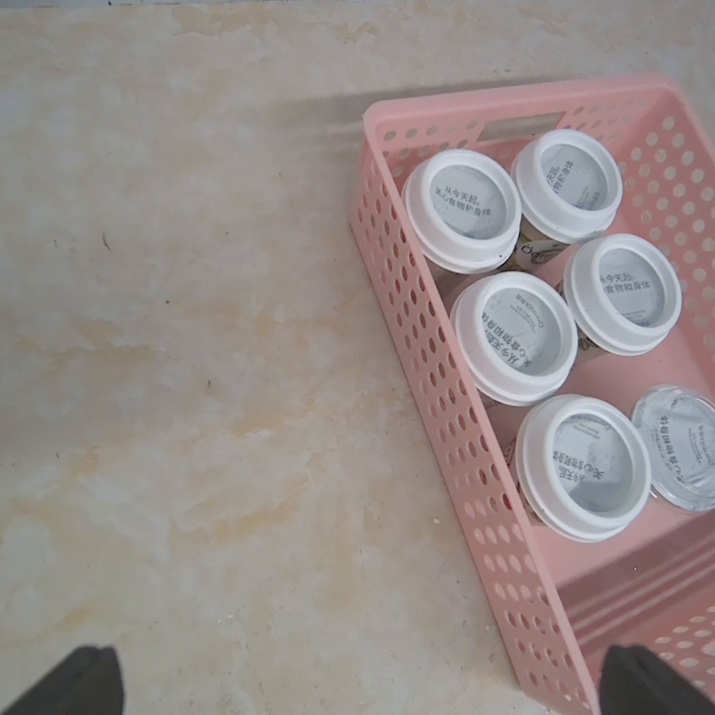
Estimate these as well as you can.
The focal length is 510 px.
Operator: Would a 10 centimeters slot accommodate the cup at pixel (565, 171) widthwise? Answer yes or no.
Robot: yes
